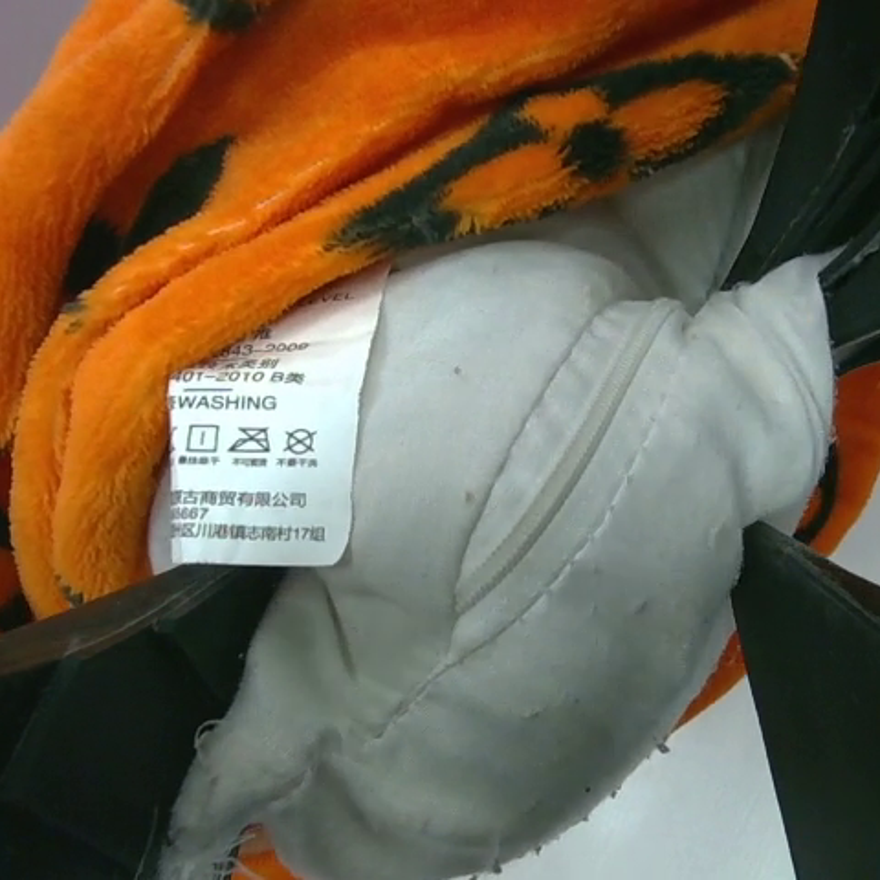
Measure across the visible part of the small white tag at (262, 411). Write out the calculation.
Actual size ≈ 3.2 cm
Edge pixels: (169, 398), (358, 425)
Apparent size = √((358 − 169)² + (425 − 398)²) = 191 px
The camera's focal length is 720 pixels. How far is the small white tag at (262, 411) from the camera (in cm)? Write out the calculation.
Distance = focal length × actual size ÷ apparent size = 720 × 3.2 ÷ 191 = 12.1 cm
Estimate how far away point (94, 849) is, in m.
0.09
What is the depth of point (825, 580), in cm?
10.3
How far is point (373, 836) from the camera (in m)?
0.12
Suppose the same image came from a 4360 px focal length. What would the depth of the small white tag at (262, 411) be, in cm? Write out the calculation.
Distance = focal length × actual size ÷ apparent size = 4360 × 3.2 ÷ 191 = 73.0 cm
